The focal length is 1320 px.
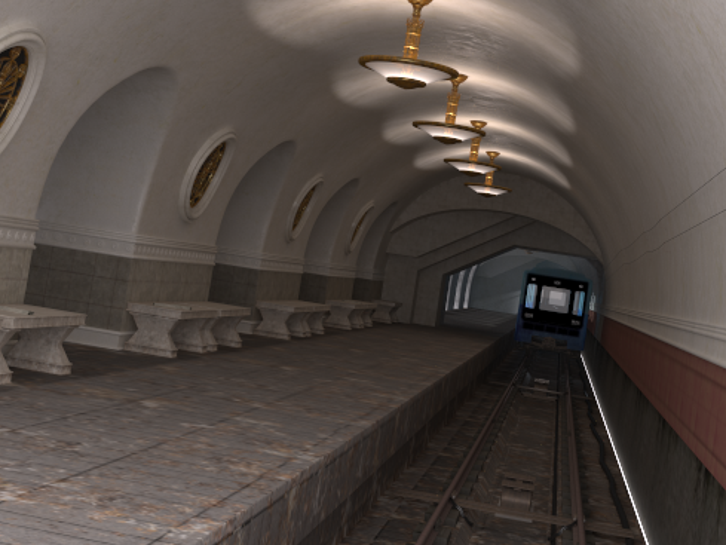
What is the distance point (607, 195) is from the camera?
20366 millimetres

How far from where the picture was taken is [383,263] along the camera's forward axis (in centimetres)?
3343

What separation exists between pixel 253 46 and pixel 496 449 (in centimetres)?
812

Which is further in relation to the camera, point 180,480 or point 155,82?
point 155,82

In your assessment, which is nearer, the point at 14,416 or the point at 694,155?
the point at 14,416

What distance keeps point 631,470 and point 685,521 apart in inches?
265

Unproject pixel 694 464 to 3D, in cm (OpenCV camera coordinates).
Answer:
(257, 148, 1042)

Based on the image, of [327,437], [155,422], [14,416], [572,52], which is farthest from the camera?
[572,52]

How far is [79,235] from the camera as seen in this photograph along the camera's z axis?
555 inches

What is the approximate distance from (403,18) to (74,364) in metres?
5.20

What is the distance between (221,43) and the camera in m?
13.0

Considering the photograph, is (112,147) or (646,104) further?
(112,147)

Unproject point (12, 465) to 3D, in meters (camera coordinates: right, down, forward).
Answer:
(-1.77, 0.97, 6.74)

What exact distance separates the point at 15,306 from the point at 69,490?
4.75m

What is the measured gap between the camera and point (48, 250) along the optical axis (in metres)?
14.1

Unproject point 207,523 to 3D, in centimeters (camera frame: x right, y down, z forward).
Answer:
(-71, 113, 610)

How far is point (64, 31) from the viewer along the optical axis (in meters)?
10.1

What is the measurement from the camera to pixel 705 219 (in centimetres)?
969

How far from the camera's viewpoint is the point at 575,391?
1319 inches

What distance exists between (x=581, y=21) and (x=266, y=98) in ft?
19.0

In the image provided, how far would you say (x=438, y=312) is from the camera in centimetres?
3518

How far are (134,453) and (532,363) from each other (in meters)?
36.9

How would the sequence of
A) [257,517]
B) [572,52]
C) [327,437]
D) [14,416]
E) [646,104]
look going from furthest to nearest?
[572,52] > [646,104] > [327,437] > [14,416] > [257,517]
